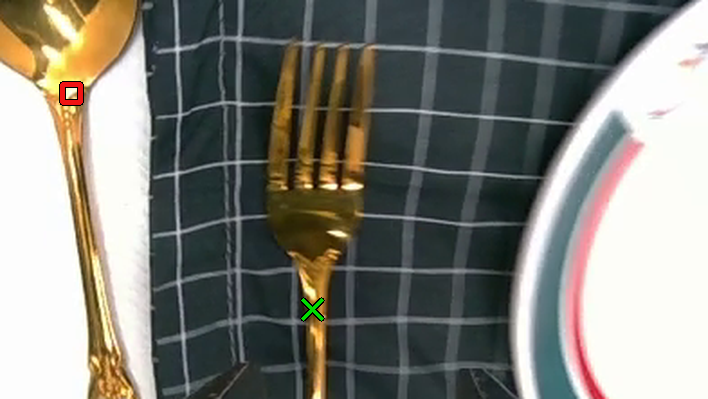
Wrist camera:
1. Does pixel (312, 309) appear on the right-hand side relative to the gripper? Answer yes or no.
No.
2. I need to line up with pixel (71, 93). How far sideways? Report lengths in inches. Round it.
3 inches to the left.
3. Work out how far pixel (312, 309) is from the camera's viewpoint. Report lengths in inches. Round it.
8 inches.
